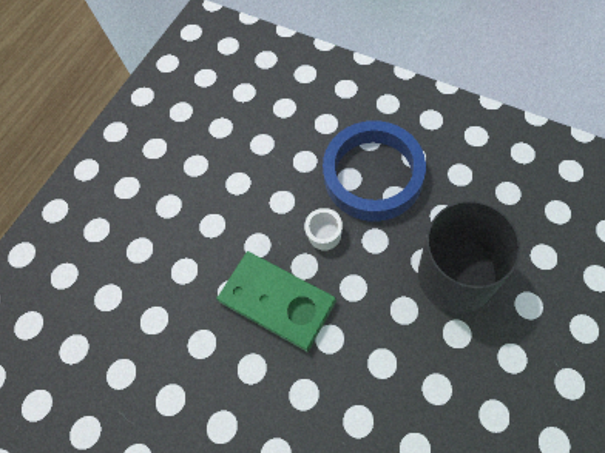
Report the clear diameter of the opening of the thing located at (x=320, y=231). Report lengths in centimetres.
2.6 cm
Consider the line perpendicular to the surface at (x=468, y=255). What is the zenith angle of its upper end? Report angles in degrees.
0 degrees
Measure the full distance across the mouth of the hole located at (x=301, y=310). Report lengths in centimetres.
2.5 cm
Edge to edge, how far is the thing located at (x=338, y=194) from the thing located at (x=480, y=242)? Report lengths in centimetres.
4.1 cm
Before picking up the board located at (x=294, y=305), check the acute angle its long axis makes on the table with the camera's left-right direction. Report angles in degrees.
30 degrees
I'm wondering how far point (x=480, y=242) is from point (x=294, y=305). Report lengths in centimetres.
17.7 cm
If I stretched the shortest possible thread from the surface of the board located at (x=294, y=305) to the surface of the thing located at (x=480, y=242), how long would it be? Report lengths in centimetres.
7.6 cm
